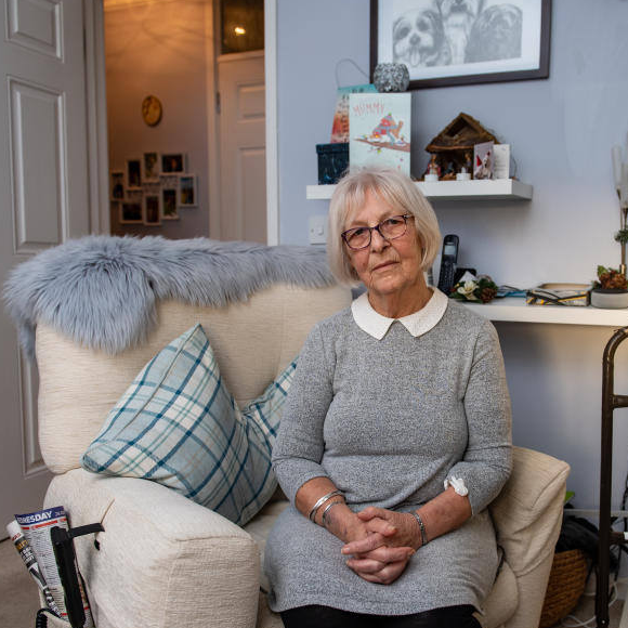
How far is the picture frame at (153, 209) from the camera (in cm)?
452.0
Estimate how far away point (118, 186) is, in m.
4.652
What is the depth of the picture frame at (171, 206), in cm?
443.4
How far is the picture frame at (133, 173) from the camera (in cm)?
457.4
